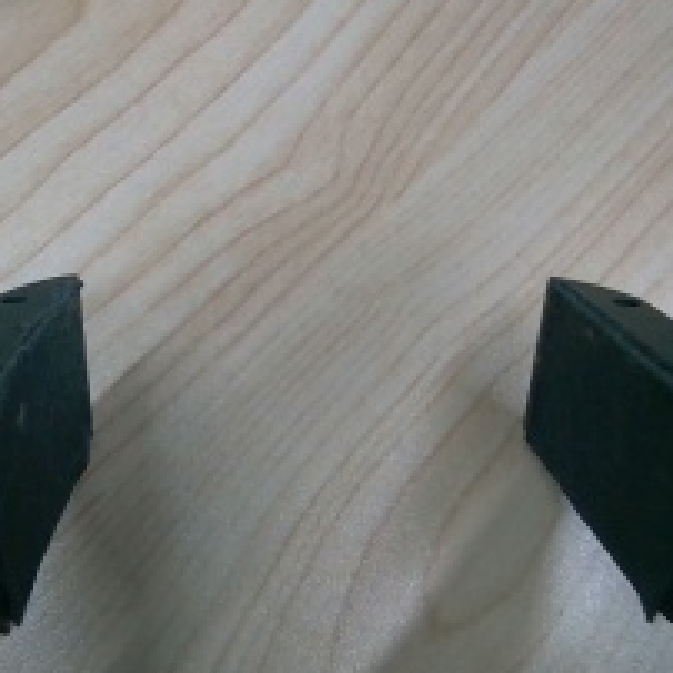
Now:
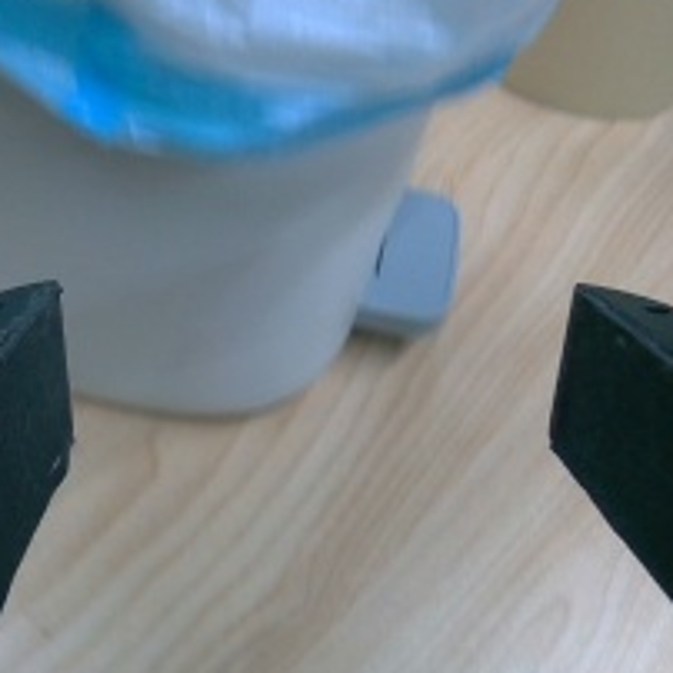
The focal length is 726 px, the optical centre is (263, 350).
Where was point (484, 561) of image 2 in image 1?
[643, 113]
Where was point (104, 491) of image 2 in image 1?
out of view
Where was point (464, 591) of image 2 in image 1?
[612, 155]
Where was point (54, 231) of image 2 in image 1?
out of view
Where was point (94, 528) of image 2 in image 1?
out of view
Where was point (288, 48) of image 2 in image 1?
out of view
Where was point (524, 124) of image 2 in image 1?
out of view
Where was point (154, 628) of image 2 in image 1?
[80, 221]
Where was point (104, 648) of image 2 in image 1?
out of view
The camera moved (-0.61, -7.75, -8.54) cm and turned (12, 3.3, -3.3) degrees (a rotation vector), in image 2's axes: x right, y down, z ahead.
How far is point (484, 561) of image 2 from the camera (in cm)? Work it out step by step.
Same point in image 1: (643, 113)
Lens distortion: small
With the camera's turn undone = (643, 113) rotated by (-12, -3.3, 3.3) degrees = (585, 296)
Disparity in y = 296 - 561 = -265 px
Pixels from centre = 296 - 350 = -54 px
Depth = (focal length * move down - pixels from centre * move ahead) / disparity = (726 * (-7.75) - (-54) * (-8.54)) / (-265) = (-5626.5 - 461.16) / (-265) = -6087.66 / (-265) = 23.0 cm
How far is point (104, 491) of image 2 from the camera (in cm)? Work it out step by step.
Same point in image 1: out of view, so can't triangulate
Depth: about 23.0 cm
